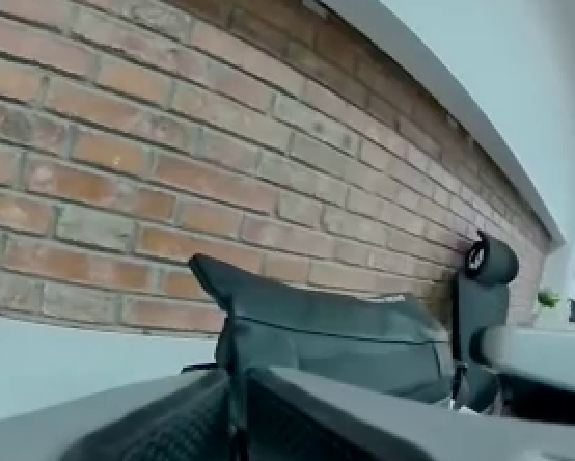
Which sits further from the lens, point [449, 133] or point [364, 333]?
Point [449, 133].
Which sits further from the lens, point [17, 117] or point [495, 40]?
Point [495, 40].
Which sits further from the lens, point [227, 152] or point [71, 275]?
Point [227, 152].
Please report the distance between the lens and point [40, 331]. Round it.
Approx. 36 cm.
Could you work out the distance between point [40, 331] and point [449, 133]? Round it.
Approx. 113 cm.
